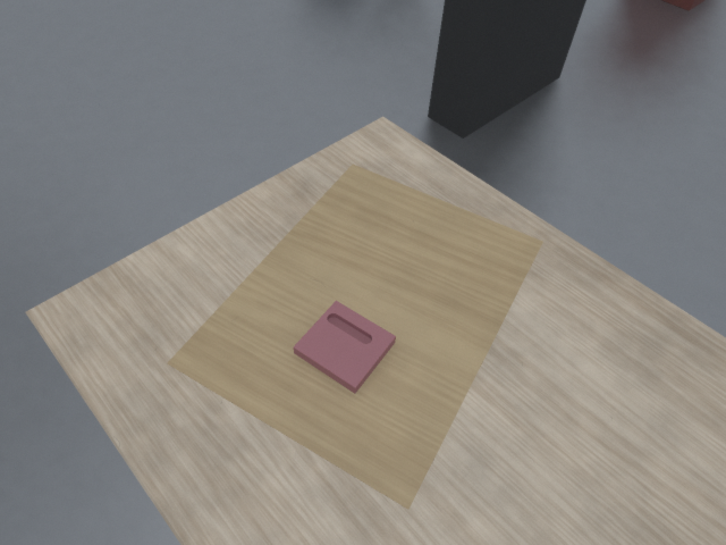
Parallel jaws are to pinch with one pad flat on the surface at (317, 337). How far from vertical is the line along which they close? 0°
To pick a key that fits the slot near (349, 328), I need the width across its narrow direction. 1.2 cm
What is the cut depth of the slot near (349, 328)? 0.7 cm
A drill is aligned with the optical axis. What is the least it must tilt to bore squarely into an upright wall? 51°
